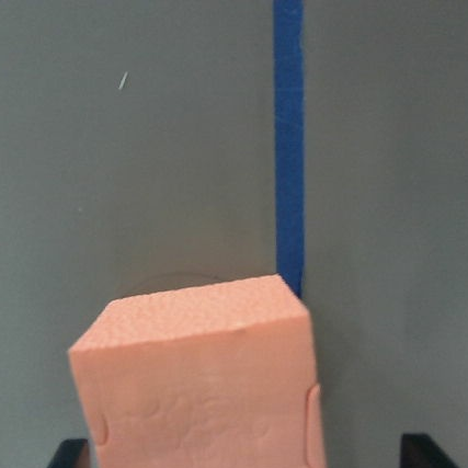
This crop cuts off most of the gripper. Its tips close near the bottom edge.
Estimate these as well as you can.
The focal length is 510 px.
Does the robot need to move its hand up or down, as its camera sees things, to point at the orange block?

up

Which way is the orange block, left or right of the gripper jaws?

left

